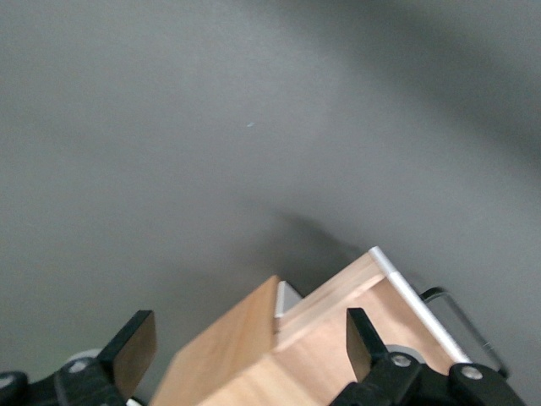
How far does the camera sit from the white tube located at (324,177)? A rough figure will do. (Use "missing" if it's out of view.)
missing
Depth reading at the box located at (228,359)? A rough figure will do. (Use "missing" if it's out of view.)
0.43 m
Estimate, in the real 3D scene, the distance from the spot at pixel (383,223) to the spot at pixel (19,32). A rough figure will do.
0.63 m
